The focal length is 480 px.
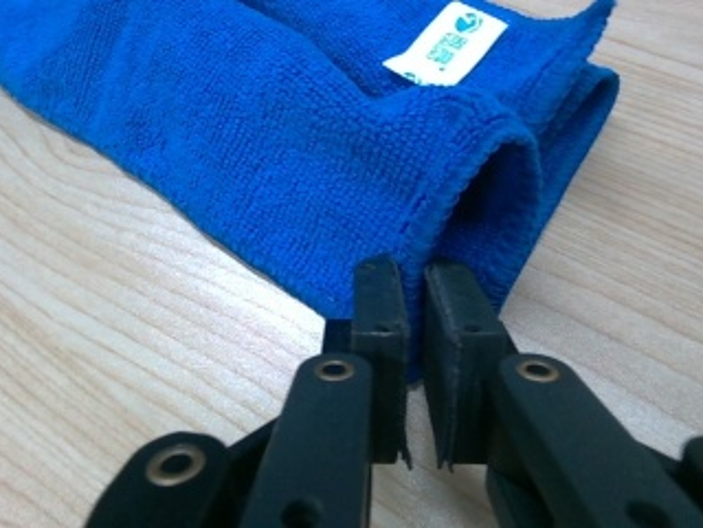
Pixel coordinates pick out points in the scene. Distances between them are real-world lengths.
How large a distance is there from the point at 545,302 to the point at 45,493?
0.124 metres

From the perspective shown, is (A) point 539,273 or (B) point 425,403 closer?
(B) point 425,403

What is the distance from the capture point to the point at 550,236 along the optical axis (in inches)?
4.74

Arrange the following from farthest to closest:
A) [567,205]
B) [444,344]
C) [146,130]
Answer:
[146,130] → [567,205] → [444,344]

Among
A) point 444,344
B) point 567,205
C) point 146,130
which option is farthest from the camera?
point 146,130

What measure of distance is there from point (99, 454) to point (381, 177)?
0.091 meters

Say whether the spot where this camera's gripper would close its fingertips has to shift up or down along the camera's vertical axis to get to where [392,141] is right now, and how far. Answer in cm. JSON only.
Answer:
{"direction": "up", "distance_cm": 3.1}

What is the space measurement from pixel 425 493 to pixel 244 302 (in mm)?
64

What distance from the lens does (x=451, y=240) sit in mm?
102

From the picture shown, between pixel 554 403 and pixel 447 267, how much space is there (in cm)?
3.7

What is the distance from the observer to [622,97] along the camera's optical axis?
13.8cm

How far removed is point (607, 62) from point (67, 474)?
18.7cm

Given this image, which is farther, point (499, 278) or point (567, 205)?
point (567, 205)

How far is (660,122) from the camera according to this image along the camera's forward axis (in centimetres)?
13.2

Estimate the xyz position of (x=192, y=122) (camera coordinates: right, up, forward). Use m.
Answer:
(-0.047, 0.042, 0.141)

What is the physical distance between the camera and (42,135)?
17.6 cm

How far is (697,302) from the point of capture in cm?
10.6

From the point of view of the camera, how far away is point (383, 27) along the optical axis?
140 mm

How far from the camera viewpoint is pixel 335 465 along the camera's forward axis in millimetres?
52

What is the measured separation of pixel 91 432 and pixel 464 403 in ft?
0.304

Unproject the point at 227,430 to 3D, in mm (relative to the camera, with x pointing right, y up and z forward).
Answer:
(-29, -38, 111)

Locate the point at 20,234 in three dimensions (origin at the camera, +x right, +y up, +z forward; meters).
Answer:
(-0.104, 0.009, 0.153)

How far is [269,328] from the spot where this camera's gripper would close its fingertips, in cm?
3.6

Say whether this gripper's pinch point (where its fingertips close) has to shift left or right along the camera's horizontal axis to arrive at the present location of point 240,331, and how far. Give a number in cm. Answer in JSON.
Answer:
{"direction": "left", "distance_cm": 4.1}

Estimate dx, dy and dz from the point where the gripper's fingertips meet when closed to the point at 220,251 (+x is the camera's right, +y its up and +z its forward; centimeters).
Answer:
(-4.8, 1.0, 1.8)

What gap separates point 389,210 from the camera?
3.91 inches

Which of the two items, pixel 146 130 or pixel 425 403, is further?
pixel 146 130
